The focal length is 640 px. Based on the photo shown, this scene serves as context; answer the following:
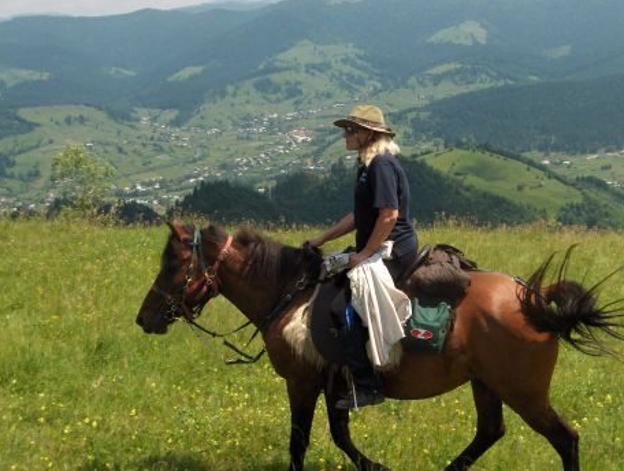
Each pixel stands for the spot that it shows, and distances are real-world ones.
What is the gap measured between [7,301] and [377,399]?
28.3 ft

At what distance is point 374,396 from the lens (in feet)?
21.1

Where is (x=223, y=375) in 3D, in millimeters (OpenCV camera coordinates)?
(-1364, 2179, 10180)

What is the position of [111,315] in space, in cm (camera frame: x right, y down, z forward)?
(-359, 143, 1179)

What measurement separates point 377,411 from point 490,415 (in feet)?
8.67

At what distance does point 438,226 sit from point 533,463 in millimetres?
13359

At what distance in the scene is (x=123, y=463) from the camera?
731 centimetres

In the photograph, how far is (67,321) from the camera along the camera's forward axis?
1132cm

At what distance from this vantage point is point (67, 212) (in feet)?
65.4

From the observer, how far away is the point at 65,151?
63.4 m

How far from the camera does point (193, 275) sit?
23.6 feet

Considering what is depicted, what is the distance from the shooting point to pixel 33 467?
713 centimetres

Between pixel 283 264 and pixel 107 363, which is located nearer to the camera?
pixel 283 264

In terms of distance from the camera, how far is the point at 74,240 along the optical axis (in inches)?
669

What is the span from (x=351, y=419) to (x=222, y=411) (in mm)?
1722

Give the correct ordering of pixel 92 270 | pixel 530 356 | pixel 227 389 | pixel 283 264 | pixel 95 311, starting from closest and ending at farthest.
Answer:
pixel 530 356 < pixel 283 264 < pixel 227 389 < pixel 95 311 < pixel 92 270

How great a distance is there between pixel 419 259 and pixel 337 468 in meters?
2.56

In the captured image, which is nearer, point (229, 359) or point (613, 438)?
point (613, 438)

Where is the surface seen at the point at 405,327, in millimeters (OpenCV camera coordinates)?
(923, 903, 6294)

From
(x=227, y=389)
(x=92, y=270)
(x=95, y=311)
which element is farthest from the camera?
(x=92, y=270)

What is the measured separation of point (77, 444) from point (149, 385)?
1.75 meters

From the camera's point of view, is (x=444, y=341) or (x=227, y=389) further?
(x=227, y=389)

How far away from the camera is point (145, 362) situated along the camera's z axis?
10216mm
